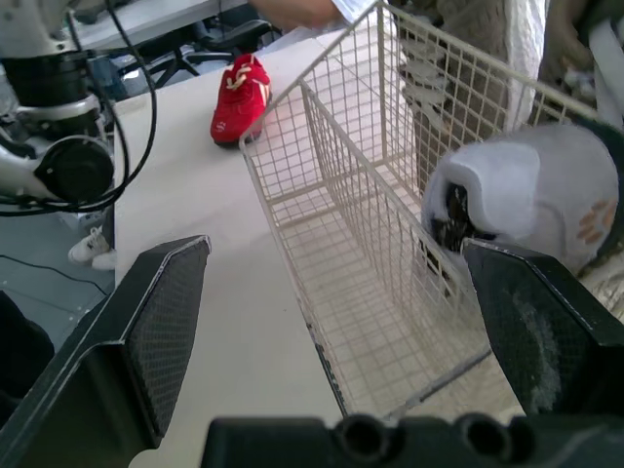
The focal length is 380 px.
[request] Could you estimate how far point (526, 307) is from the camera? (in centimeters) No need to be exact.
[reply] ~7 centimeters
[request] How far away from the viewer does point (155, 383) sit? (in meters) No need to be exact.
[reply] ~0.07 meters
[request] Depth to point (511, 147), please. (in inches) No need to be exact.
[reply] ~5 inches
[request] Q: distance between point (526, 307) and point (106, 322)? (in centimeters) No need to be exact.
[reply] ~8 centimeters
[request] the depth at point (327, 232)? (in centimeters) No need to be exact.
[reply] ~39 centimeters
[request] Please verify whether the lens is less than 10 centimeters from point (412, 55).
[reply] no
